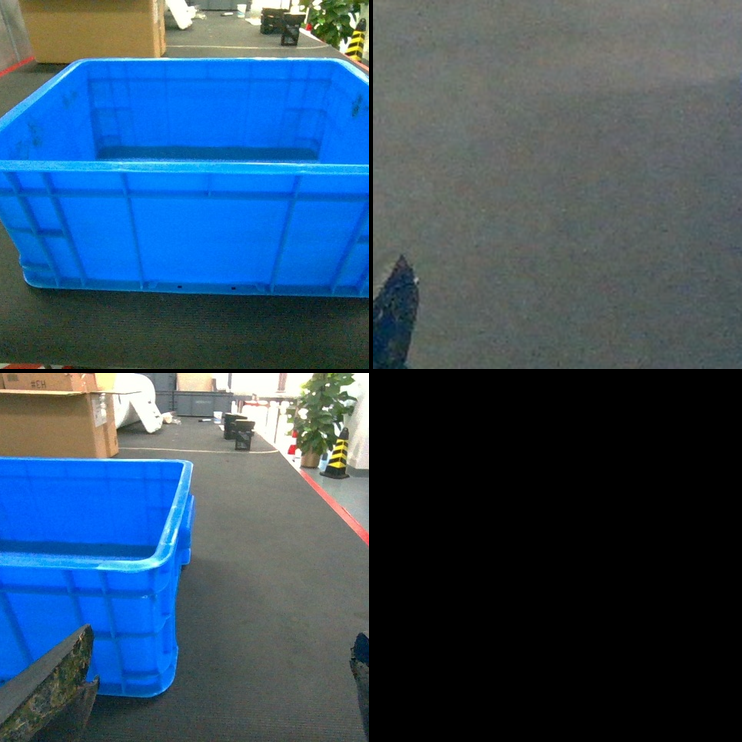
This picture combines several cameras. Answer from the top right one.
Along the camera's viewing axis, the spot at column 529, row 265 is 43 cm out.
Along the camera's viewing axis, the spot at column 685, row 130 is 53 cm out.
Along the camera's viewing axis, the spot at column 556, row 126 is 55 cm out.
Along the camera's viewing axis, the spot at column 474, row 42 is 67 cm out.
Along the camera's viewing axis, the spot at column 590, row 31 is 67 cm out.
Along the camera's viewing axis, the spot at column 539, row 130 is 54 cm out.
